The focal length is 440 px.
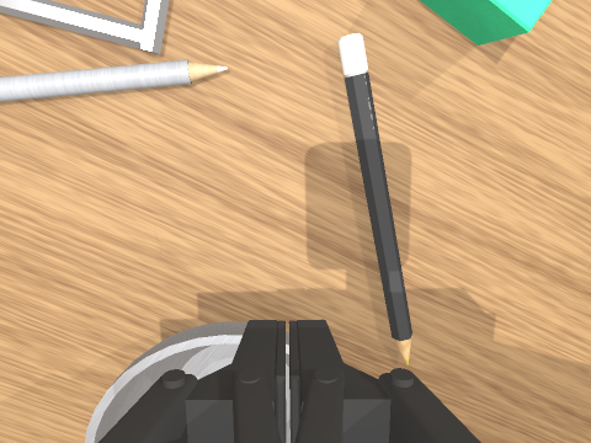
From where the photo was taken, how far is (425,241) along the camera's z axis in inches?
6.96

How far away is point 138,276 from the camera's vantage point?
0.170 meters

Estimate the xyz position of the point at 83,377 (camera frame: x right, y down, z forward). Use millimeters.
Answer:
(-88, 64, 180)

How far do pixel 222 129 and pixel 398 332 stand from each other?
105 millimetres

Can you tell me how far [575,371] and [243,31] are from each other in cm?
19.9

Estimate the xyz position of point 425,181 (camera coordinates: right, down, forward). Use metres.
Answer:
(0.050, -0.015, 0.170)

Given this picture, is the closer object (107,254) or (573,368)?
(107,254)

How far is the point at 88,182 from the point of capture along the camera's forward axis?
159mm

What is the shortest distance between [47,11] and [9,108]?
1.45 inches

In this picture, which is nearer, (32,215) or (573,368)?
(32,215)

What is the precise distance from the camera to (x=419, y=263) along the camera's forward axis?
17.9cm

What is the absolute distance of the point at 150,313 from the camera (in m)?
0.175

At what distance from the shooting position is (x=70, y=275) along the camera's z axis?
0.551 ft

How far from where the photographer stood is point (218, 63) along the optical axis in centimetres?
15.3

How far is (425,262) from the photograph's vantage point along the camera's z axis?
0.179m

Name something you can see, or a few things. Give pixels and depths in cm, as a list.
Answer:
- pen [76, 81]: 14.3 cm
- pencil [376, 187]: 16.1 cm
- hex key [94, 21]: 14.0 cm

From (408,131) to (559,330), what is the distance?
111 millimetres
